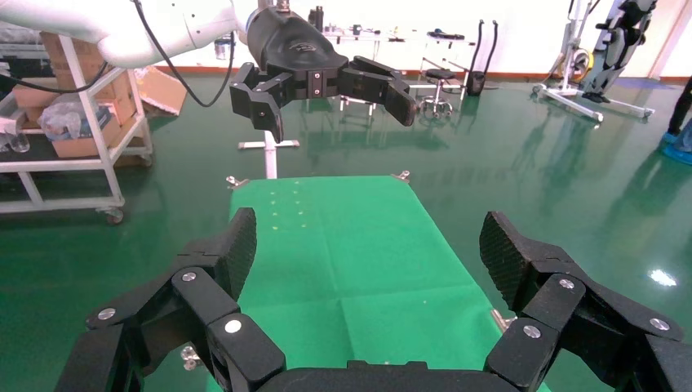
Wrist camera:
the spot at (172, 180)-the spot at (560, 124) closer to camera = The spot at (172, 180).
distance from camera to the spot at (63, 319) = 1.28 m.
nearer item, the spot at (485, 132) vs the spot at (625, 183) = The spot at (625, 183).
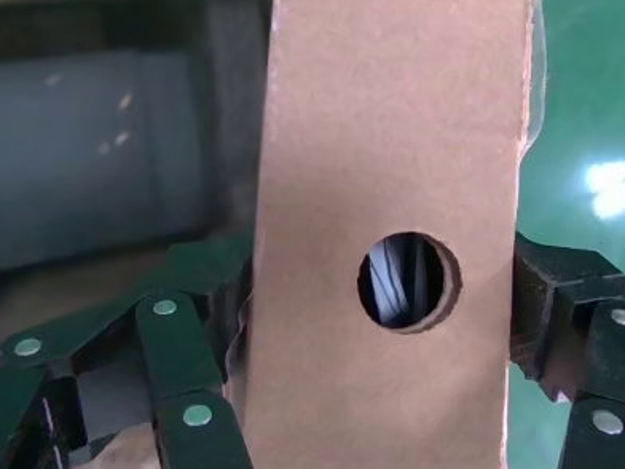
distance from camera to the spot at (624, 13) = 0.72 m.
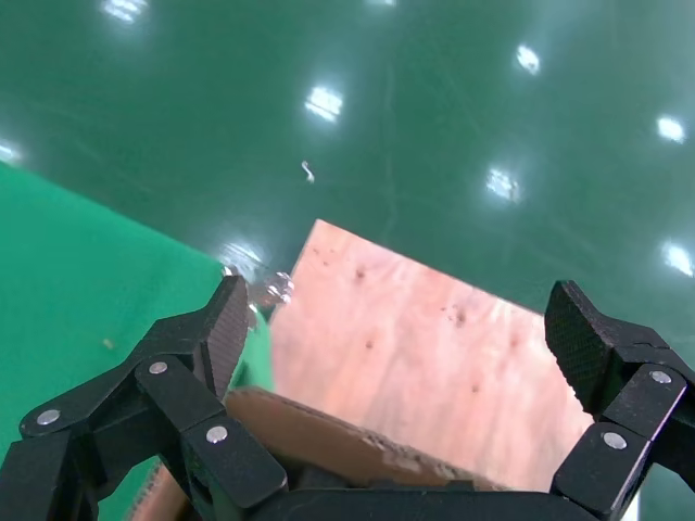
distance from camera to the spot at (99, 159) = 0.57 m.
